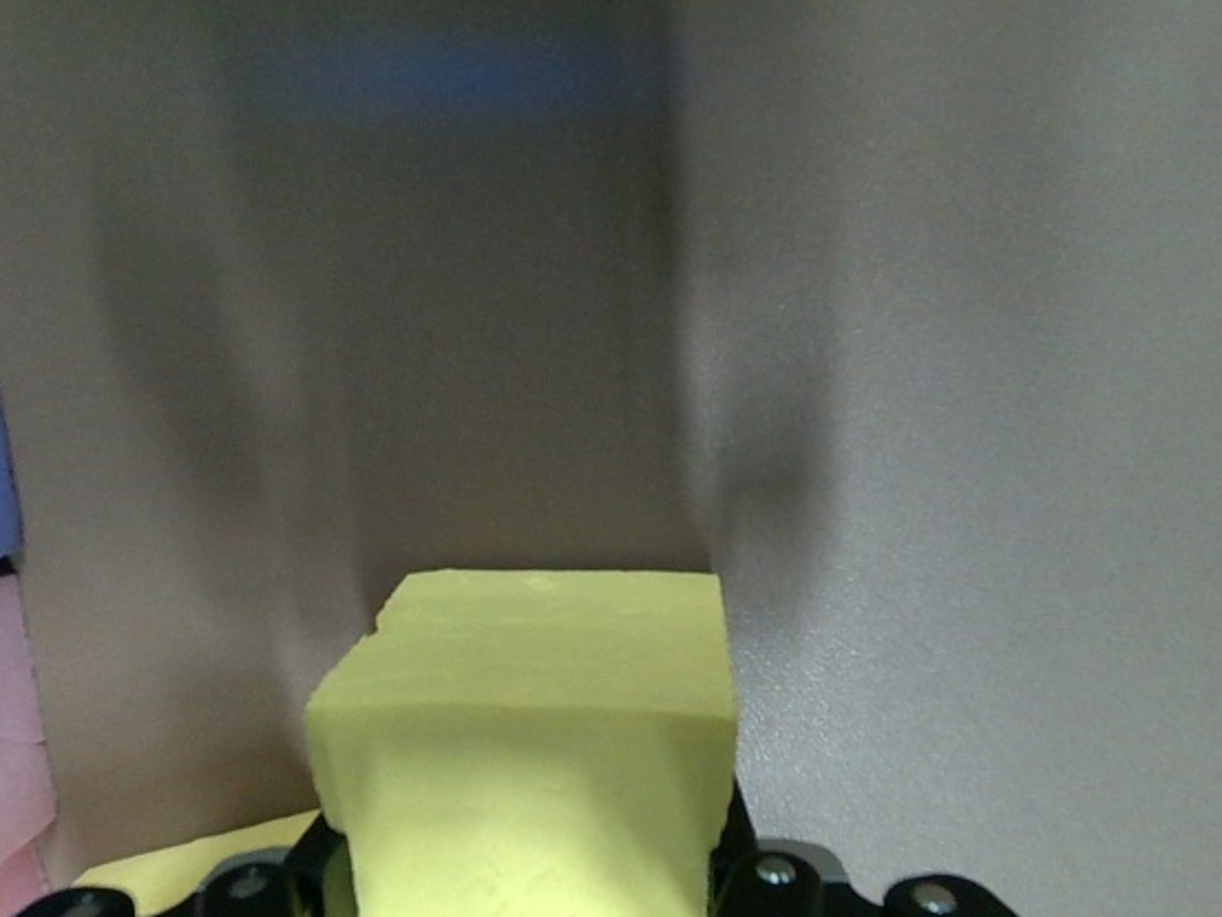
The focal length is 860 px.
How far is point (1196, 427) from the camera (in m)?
0.17
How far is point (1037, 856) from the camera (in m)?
0.19
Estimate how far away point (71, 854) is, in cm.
19.9
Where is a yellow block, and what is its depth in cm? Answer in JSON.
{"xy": [522, 747], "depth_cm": 11.6}
